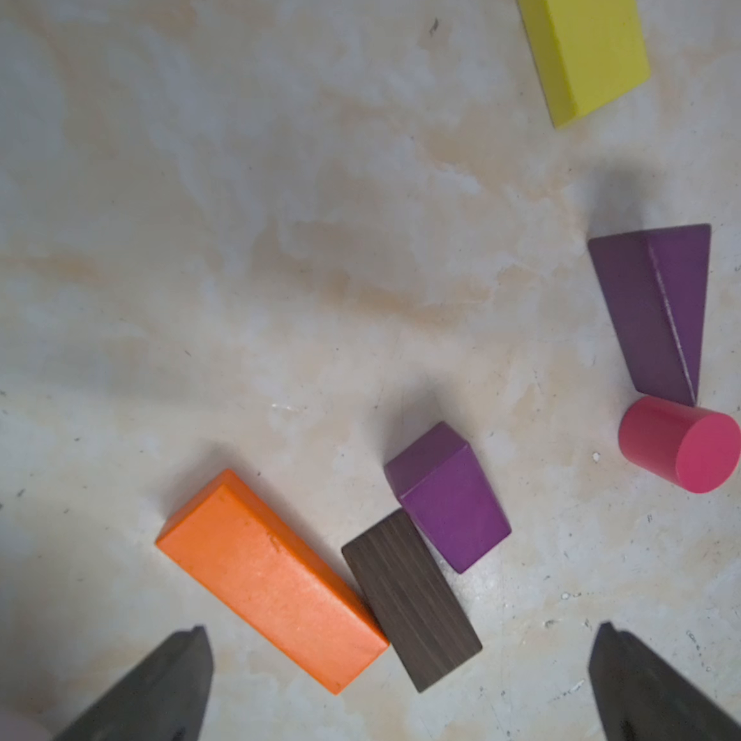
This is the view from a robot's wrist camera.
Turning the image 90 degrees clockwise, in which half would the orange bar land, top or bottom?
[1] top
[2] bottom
[1] top
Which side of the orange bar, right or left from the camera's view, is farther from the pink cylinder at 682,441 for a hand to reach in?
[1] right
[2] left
[2] left
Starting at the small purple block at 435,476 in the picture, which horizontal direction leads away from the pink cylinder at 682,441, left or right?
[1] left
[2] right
[1] left
